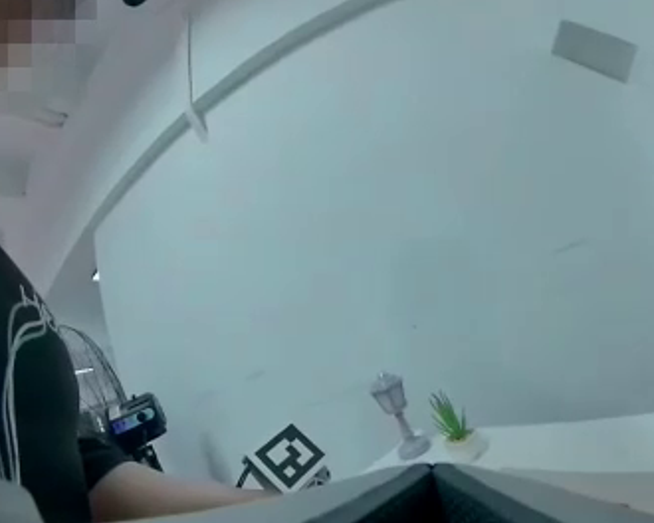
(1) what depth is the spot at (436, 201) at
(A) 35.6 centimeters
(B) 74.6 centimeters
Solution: (B) 74.6 centimeters
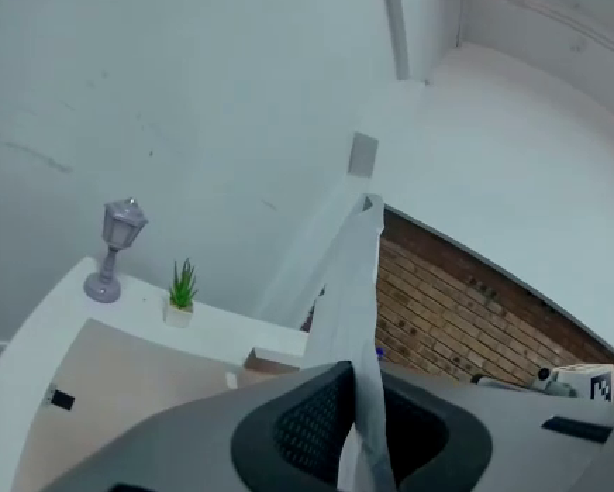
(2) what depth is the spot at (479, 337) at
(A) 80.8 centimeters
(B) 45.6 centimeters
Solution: (A) 80.8 centimeters
